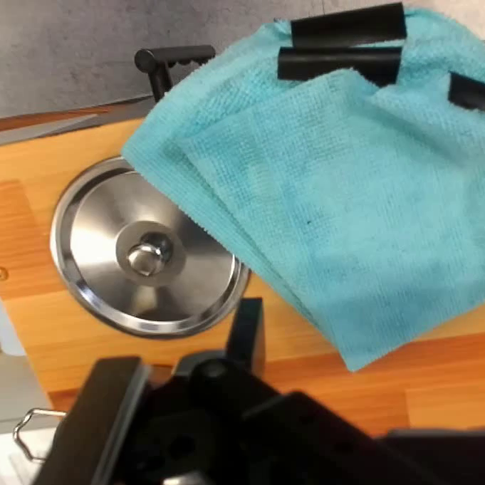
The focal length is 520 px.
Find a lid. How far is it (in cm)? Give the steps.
Pixel: (149, 273)
Edge pixels: (62, 196), (209, 325)
Span in pixels = sqrt((209 - 62)**2 + (325 - 196)**2) = 196 px
True span ~ 9.9 cm
Depth = focal length * true span / span in pixels = 520 * 9.9 / 196 = 26.3 cm
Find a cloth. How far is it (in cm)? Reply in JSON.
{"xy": [393, 200], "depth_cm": 23.8}
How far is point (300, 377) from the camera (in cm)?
30.0
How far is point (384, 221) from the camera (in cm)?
24.2
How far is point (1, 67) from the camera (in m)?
0.801
